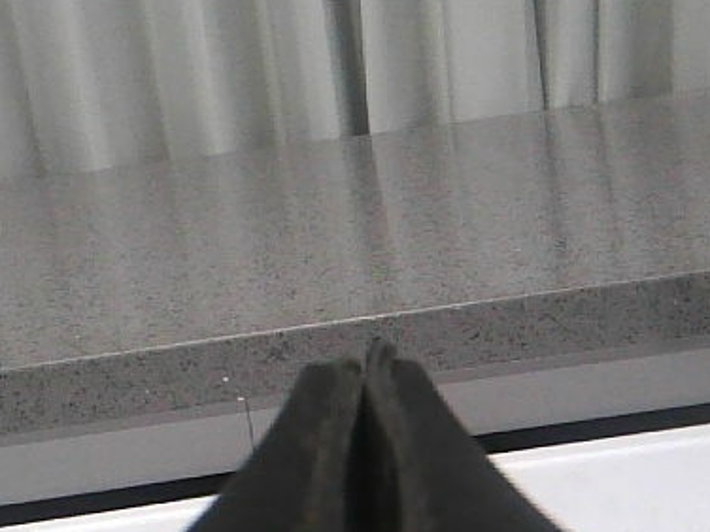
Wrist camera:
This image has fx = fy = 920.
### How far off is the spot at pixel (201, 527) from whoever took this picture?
Depth: 82 millimeters.

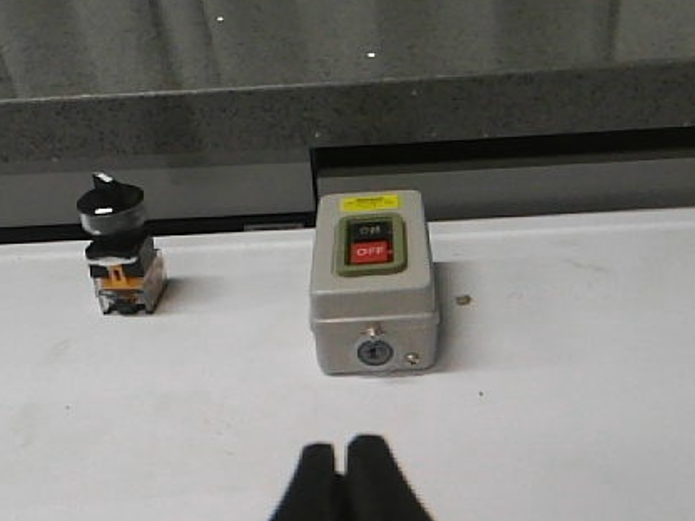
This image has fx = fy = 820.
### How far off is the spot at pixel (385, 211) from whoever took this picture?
Depth: 426 millimeters.

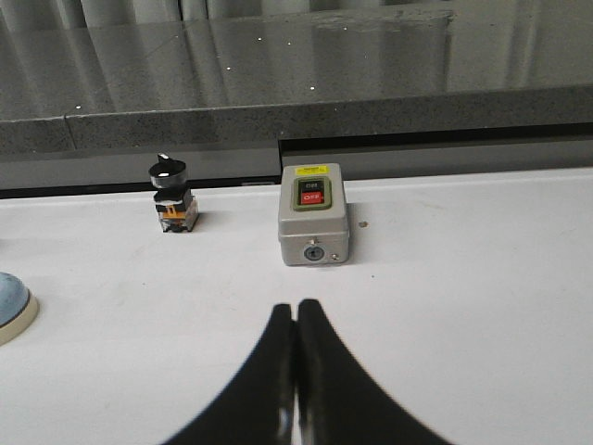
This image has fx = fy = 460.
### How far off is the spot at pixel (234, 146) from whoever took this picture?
Depth: 514 millimeters.

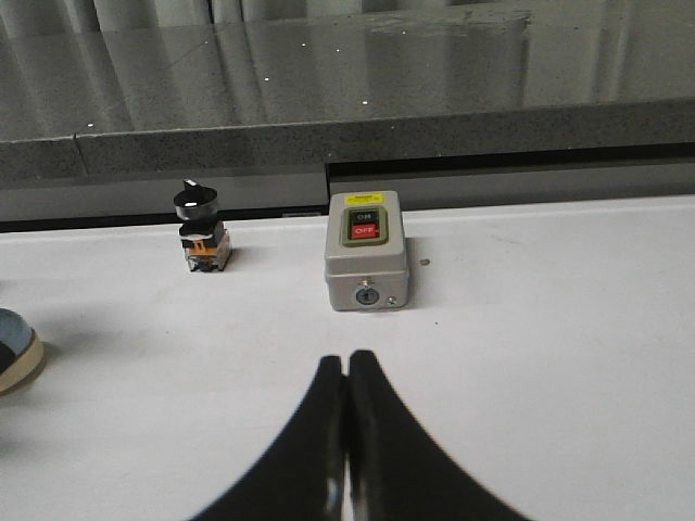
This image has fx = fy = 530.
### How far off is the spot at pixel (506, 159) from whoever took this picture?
Depth: 499 millimeters.

